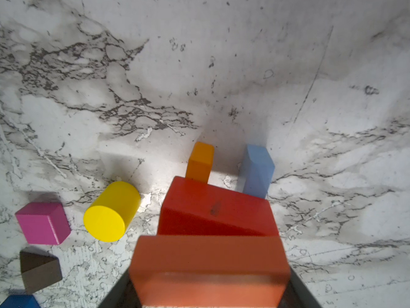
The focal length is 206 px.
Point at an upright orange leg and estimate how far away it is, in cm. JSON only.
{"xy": [200, 161], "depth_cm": 12.2}
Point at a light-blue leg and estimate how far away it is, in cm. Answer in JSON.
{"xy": [257, 170], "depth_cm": 12.1}
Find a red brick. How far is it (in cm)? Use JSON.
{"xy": [217, 207], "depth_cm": 10.7}
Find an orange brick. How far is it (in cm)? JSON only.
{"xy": [209, 271], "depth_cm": 7.5}
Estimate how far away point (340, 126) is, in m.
0.14
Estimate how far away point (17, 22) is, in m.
0.13
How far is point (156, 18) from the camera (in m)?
0.12
